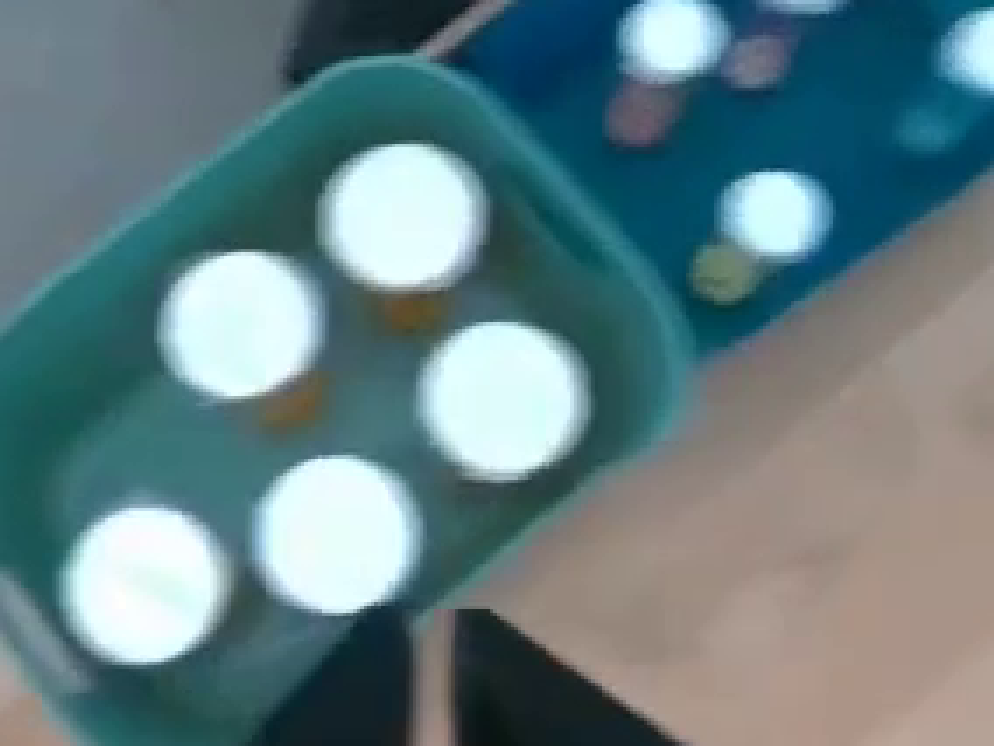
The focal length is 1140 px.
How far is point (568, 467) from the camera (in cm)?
36.0
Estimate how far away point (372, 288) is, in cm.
33.9
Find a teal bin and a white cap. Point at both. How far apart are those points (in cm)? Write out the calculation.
Teal bin: pixel (61, 436), depth ≈ 38.3 cm
White cap: pixel (334, 523), depth ≈ 32.0 cm
Offset across the image ≈ 9.6 cm
Depth offset = 38.3 - 32.0 = 6.3 cm
Straight-line distance = √(offset across the image² + depth offset²) = √(9.6² + 6.3²) = 11.5 cm
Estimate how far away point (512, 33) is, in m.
0.355
